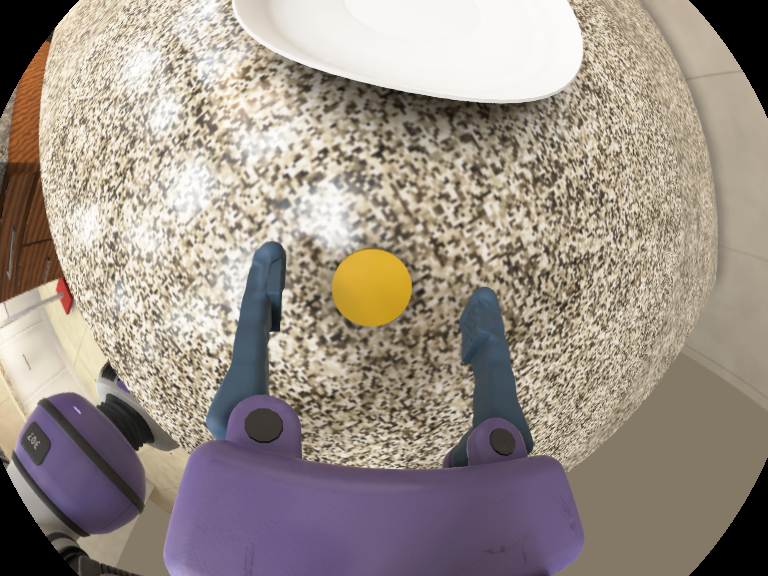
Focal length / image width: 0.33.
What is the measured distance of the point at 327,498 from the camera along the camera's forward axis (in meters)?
0.030

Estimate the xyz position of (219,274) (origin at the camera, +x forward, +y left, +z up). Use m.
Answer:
(0.158, 0.120, 0.010)

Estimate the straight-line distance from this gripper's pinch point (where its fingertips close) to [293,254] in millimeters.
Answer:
67

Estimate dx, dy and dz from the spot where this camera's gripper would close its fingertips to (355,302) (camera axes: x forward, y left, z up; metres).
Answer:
(0.029, 0.017, -0.011)

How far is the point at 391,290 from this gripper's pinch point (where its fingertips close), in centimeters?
3.0

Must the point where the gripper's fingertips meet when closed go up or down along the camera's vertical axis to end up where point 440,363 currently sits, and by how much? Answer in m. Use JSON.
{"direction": "down", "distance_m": 0.062}

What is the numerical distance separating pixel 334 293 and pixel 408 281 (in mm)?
49

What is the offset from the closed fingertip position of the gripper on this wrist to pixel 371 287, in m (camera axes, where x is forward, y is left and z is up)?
(0.027, 0.006, -0.001)

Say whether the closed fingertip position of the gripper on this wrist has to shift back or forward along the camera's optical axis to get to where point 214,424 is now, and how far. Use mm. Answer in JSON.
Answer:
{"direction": "back", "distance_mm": 90}

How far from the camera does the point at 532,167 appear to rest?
6.21 inches

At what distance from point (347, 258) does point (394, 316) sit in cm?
5.0

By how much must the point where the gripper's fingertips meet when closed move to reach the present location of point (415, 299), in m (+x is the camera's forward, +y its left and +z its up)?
(0.042, -0.024, -0.009)

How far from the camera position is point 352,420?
0.204m

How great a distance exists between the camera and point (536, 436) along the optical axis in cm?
24.7

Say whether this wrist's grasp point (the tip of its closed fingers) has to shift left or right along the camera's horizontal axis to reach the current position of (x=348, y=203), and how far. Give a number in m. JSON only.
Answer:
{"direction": "left", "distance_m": 0.021}

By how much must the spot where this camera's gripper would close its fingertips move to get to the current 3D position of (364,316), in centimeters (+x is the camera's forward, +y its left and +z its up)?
(3.2, 1.1, -2.0)

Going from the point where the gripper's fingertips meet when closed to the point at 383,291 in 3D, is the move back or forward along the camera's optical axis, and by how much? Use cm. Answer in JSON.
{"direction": "forward", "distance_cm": 2.8}

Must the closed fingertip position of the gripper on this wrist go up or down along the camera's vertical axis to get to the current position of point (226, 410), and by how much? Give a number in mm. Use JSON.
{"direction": "down", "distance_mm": 32}

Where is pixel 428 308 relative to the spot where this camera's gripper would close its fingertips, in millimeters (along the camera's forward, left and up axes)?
(44, -34, -16)

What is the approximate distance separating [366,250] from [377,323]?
0.163ft
